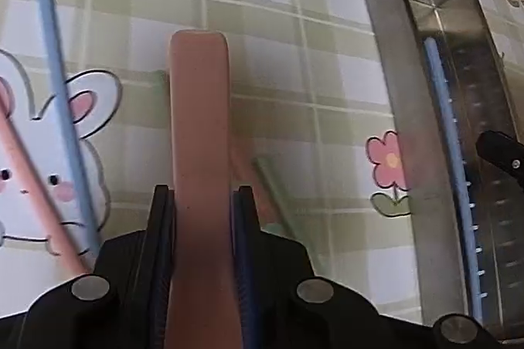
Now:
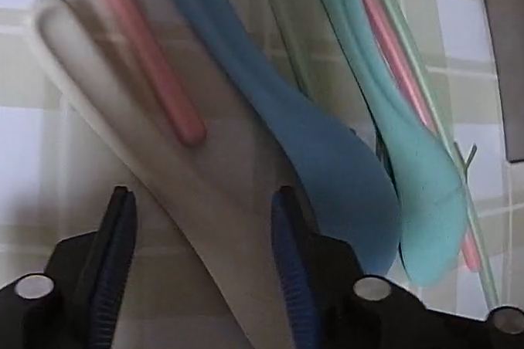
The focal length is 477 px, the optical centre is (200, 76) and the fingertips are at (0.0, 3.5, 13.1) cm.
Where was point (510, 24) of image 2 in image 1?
[437, 266]
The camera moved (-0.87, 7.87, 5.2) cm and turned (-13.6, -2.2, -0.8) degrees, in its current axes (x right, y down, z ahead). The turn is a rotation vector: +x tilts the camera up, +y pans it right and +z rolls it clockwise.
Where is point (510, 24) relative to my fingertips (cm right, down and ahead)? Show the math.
Match in image 1: (437, 266)
Lens distortion: too large to triangulate
Depth by eye ~ 19.3 cm
Right of the camera ~ 14.9 cm
Down from the camera ~ -2.5 cm
Offset = (right, down, depth) - fingertips = (14.9, -2.5, 19.3) - (0.0, 3.5, 13.1) = (14.9, -6.0, 6.2) cm
Would the fingertips close on that exact spot? no
